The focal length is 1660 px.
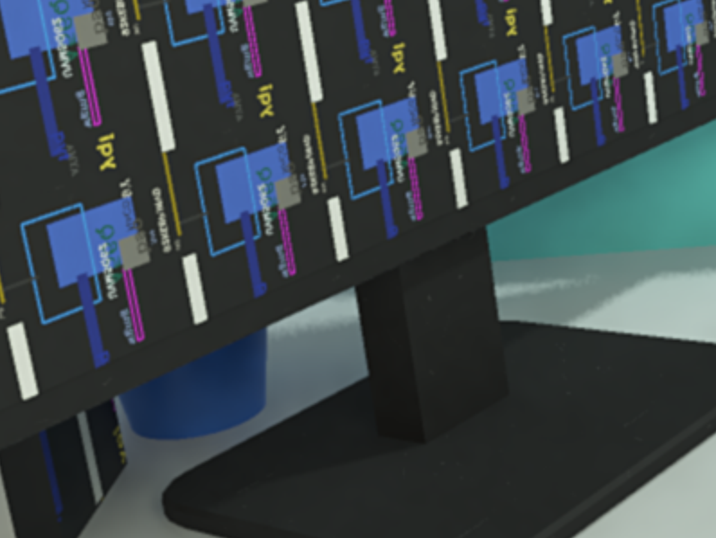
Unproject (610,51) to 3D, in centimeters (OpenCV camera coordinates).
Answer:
(10.8, -9.3, 70.2)

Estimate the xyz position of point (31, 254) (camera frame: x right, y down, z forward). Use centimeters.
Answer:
(-9.5, -0.4, 48.9)

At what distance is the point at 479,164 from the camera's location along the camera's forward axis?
2.104ft

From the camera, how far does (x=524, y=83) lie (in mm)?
659

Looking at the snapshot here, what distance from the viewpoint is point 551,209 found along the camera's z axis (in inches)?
35.32

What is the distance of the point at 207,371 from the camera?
0.710 metres

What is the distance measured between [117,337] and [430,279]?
0.162m

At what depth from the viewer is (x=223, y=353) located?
711 millimetres

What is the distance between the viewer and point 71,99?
49.6cm

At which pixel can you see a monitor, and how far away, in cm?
(234, 99), 54.4 cm

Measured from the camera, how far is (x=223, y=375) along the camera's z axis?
2.344 feet

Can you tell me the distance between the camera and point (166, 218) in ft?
1.726

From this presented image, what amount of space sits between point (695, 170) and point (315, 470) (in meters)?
0.330
